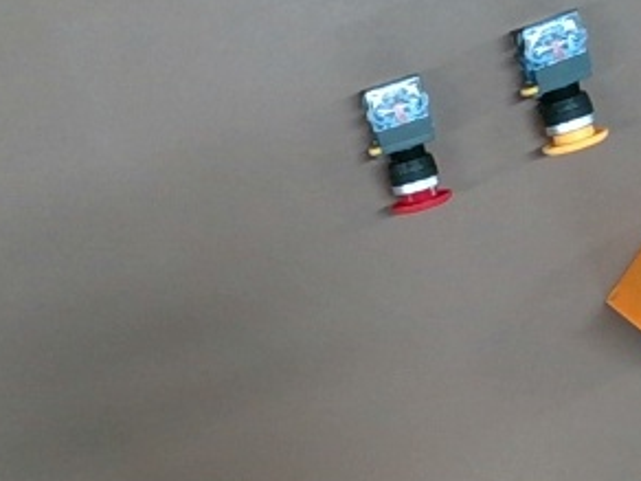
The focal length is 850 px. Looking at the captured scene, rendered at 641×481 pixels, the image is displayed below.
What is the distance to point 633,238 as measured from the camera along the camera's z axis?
21.80 inches

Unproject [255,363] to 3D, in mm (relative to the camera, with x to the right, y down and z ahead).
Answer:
(-43, 82, 560)

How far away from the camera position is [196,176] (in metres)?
0.531

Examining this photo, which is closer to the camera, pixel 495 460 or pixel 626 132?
pixel 626 132

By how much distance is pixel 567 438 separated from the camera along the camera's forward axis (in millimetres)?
584

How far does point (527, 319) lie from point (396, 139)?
6.13 inches

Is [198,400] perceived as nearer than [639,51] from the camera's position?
No

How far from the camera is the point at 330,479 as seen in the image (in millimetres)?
583

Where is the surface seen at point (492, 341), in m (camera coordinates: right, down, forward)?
(0.115, 0.068, 0.566)

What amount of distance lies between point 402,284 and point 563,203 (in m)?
0.114

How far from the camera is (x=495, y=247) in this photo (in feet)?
1.807

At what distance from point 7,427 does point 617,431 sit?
42.1 cm

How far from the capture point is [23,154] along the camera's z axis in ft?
1.716

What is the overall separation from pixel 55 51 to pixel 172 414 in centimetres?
24.0

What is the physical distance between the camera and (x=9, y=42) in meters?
0.508

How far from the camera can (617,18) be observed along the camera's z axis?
1.715ft

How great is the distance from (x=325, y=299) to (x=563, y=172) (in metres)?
0.170

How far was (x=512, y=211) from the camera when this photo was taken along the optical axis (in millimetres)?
546

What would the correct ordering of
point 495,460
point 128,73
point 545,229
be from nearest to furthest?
point 128,73
point 545,229
point 495,460

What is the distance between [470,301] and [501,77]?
0.142m

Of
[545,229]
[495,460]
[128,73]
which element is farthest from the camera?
[495,460]

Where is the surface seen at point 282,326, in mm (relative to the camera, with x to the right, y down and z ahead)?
(-25, 57, 556)
